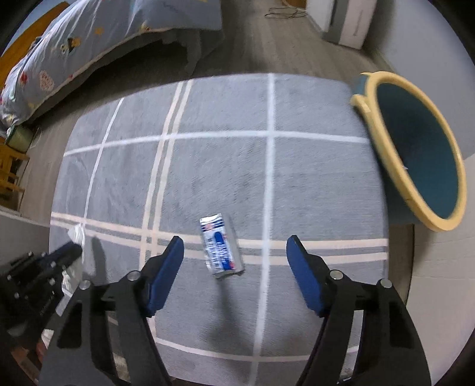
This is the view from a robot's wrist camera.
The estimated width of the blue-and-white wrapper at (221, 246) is 32 millimetres.
